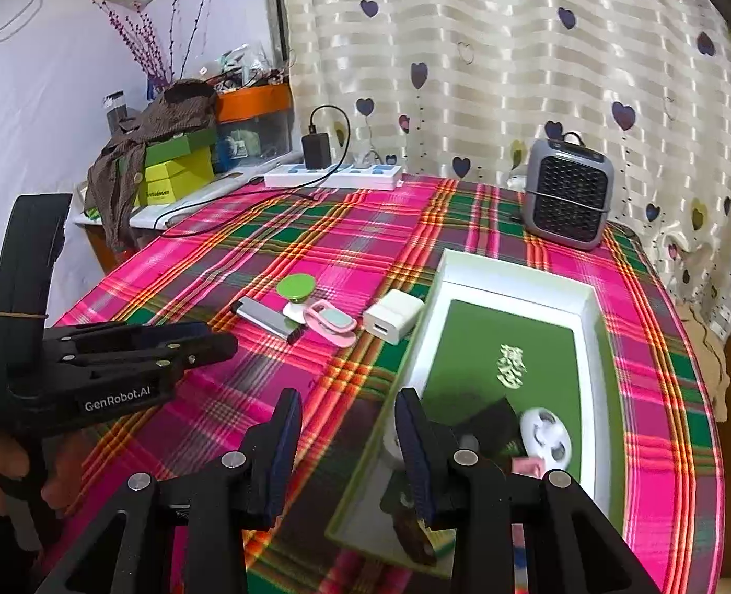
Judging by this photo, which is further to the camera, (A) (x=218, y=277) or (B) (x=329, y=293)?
(A) (x=218, y=277)

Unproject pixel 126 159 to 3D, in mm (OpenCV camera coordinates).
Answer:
(-531, -325, 528)

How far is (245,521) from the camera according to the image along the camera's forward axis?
59 mm

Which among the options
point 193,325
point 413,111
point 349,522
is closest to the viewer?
point 349,522

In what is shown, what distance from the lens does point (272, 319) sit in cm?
25.9

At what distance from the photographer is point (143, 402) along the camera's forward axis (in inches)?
4.31

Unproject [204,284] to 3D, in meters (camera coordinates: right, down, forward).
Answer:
(-0.177, -0.016, 0.325)

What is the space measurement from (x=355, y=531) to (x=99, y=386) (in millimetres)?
141

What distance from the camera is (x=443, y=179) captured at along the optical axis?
0.558 metres

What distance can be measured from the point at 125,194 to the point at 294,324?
613 millimetres

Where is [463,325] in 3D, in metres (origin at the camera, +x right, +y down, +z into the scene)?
(0.079, 0.022, 0.252)

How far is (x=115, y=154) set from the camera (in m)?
0.527

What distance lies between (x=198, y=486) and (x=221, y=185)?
0.714 metres

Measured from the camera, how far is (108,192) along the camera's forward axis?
54.9cm

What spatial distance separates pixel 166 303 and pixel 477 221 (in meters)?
0.402

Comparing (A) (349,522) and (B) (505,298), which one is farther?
(B) (505,298)

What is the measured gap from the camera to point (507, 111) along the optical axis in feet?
1.839

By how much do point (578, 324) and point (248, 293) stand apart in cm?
31.6

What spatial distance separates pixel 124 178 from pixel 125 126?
0.599 feet

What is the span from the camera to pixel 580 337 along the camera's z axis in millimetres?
234

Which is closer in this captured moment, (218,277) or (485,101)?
(218,277)

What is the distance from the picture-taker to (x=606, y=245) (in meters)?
0.377

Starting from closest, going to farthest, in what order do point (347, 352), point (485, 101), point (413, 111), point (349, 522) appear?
1. point (349, 522)
2. point (347, 352)
3. point (485, 101)
4. point (413, 111)
